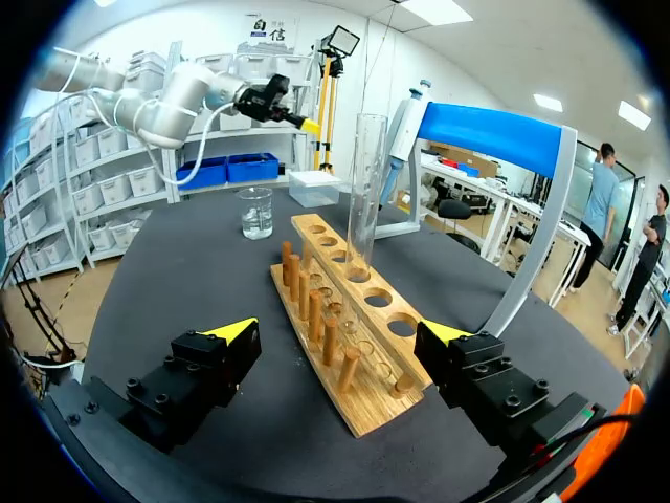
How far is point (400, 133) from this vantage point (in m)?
0.291

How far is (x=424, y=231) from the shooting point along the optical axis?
1.582 ft

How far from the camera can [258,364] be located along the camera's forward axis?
0.598ft

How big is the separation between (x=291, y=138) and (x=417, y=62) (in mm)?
2231

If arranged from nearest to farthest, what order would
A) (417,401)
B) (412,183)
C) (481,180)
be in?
1. (417,401)
2. (412,183)
3. (481,180)

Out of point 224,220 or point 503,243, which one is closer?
point 224,220

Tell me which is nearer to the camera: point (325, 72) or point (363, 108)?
point (325, 72)

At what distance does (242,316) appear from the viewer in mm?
232

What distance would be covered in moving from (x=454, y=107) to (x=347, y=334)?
331 millimetres

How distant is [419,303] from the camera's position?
277 millimetres

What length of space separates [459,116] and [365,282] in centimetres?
26.2

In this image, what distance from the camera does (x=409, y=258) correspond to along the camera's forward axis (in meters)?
0.376

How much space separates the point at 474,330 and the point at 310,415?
8.62 inches

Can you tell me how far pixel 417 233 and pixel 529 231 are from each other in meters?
2.988

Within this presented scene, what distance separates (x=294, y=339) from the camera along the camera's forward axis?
21.6 cm

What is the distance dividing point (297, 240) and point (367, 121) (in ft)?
0.992

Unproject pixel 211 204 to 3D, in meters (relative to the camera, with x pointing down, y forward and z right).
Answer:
(-0.111, 0.536, -0.356)

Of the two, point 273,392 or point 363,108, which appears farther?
point 363,108

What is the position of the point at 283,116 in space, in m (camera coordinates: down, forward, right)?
(-0.280, 0.415, -0.124)

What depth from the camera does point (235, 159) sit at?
184.7 centimetres

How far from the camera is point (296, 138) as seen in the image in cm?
205.8

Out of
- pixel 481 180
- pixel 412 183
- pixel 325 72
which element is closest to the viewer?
pixel 412 183

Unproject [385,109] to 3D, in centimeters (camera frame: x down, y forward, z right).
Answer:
(-174.9, 243.8, 59.8)
